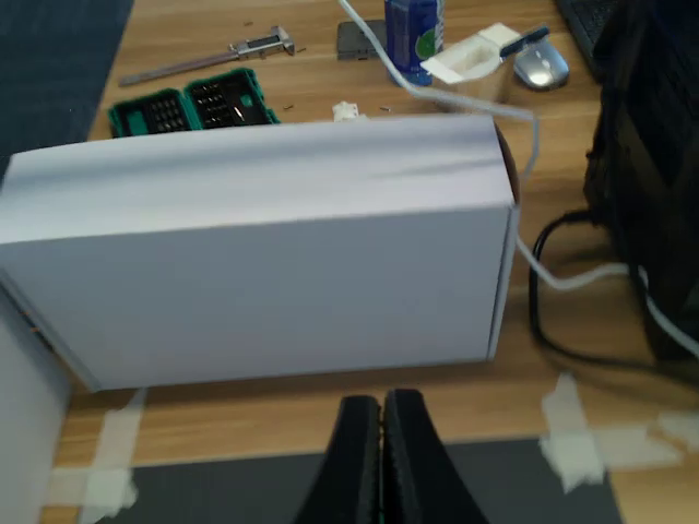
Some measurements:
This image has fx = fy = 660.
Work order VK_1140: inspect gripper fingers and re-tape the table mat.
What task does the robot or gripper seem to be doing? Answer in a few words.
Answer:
Possibly approaching or handling a box
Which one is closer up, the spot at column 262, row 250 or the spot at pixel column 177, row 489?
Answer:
The spot at column 262, row 250.
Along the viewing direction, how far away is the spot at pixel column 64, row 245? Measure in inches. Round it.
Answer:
Approx. 17 inches.
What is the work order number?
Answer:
Work order VK_1140
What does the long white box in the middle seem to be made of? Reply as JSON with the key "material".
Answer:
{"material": "cardboard"}
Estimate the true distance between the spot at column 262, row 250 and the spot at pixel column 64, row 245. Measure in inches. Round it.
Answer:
Approx. 5 inches.
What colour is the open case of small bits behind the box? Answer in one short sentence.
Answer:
The open case is green and black.
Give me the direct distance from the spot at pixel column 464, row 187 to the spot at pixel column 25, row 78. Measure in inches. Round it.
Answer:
Approx. 97 inches.
